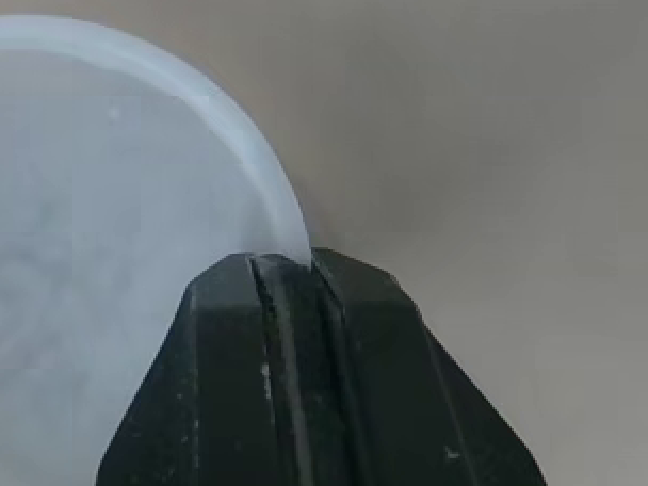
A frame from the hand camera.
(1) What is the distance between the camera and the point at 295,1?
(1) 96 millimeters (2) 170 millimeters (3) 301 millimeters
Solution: (1)
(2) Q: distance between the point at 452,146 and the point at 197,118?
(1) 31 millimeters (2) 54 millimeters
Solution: (1)
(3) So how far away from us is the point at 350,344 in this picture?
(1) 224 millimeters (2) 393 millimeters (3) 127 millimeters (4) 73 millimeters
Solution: (4)
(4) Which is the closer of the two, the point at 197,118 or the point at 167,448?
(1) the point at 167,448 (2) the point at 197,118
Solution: (1)
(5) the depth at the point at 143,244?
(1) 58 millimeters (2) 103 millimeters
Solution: (2)
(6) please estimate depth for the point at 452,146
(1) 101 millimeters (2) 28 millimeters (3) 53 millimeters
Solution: (1)
